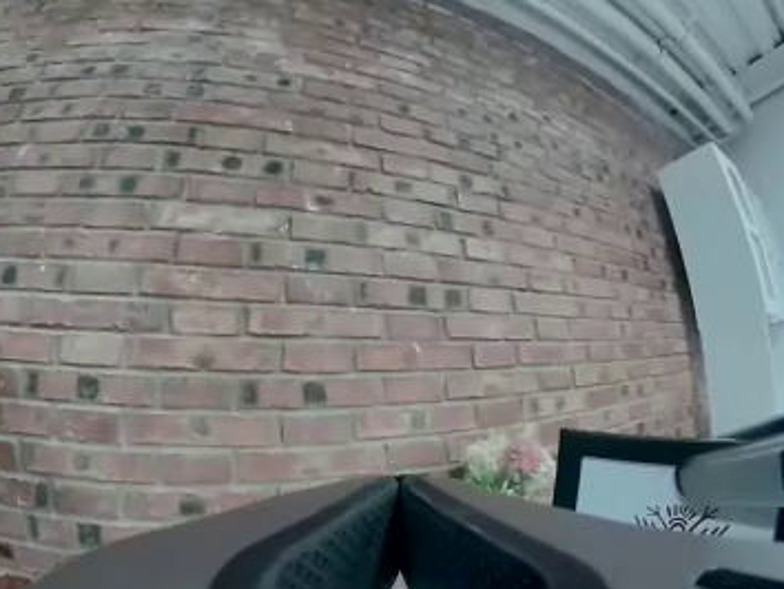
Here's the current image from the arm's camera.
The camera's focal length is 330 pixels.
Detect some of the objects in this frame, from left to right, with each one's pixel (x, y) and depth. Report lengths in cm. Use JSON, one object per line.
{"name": "pink flower bouquet", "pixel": [517, 463], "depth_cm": 51.0}
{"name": "black framed picture", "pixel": [612, 477], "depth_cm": 16.5}

